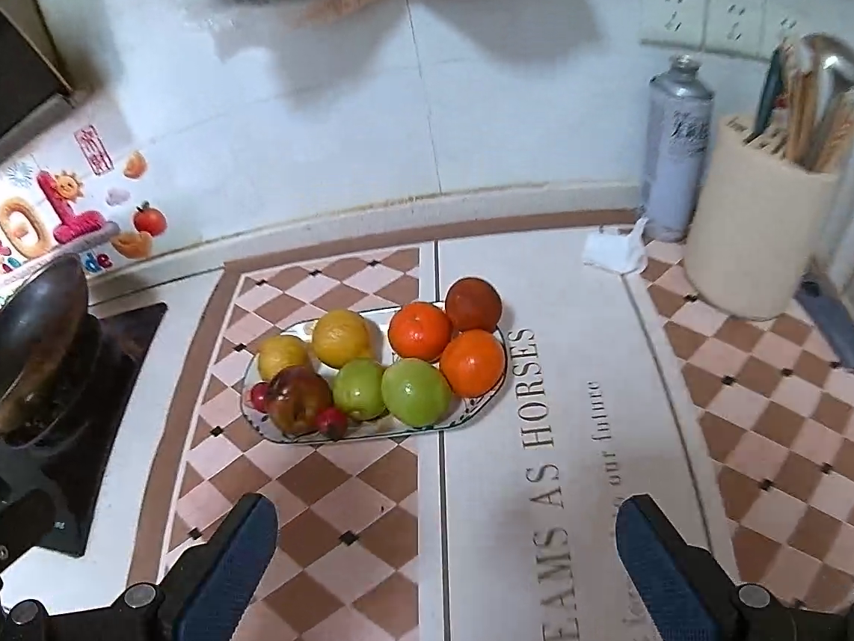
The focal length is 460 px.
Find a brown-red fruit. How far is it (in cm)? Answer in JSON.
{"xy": [474, 304], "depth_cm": 42.6}
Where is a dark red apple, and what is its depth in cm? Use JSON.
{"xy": [298, 399], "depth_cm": 40.2}
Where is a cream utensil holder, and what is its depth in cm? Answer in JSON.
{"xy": [757, 215], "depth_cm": 36.3}
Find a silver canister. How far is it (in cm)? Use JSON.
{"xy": [676, 156], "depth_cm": 45.7}
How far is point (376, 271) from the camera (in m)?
0.59
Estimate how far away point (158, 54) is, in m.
0.38
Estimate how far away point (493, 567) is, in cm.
35.0
